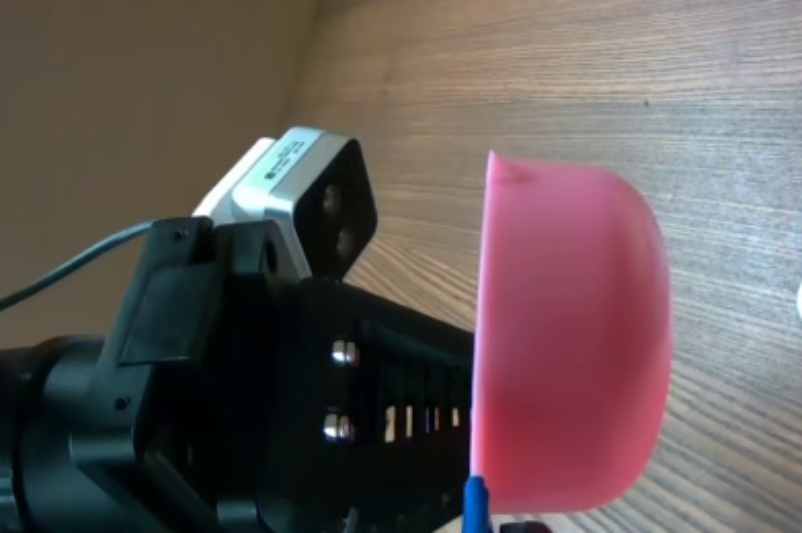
The camera sees the pink scoop at a depth of 11.1 centimeters.
Measured end to end, the pink scoop is approximately 6.4 centimeters.
